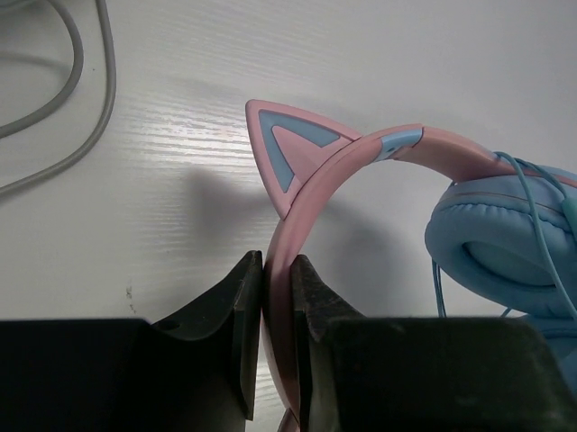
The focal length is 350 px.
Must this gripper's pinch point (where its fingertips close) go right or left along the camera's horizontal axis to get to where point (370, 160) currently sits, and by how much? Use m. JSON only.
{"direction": "right", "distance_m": 0.041}

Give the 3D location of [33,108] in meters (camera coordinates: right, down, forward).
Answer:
(-0.121, -0.053, 0.165)

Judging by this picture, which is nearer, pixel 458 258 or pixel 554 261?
pixel 554 261

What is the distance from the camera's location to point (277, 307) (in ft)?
0.422

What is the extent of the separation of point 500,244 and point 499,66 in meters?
0.262

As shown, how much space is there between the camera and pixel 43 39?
167 mm

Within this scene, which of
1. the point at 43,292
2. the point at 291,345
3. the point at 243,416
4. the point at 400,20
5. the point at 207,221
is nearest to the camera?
the point at 243,416

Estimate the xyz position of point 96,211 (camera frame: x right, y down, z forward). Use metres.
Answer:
(-0.097, -0.005, 0.175)

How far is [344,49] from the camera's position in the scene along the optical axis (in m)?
0.250

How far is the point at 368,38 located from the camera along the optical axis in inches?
10.25

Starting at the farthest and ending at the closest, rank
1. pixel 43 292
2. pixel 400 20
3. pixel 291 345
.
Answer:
pixel 400 20 > pixel 43 292 > pixel 291 345

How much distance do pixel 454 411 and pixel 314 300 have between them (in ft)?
0.213

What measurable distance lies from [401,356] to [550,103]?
0.450 meters

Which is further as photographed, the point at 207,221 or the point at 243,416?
the point at 207,221

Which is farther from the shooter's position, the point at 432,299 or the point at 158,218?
the point at 432,299

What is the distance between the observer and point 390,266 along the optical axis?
25.9 cm

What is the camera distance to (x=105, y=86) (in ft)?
0.586

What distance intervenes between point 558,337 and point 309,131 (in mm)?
145

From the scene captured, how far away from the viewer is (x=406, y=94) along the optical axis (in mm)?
275

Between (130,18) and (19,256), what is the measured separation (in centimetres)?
13.3

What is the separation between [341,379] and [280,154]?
0.393ft

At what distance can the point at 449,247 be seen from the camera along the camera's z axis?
0.576 feet

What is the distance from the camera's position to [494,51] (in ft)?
1.079

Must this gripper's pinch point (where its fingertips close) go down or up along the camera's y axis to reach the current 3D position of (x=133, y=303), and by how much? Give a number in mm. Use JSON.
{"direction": "down", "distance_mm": 26}

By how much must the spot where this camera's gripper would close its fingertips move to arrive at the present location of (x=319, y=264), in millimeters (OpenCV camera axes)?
(25, 12, 82)

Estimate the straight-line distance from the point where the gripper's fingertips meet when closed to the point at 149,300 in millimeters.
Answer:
81

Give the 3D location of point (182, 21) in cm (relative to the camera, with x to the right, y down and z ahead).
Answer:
(-6.2, -11.4, 19.9)
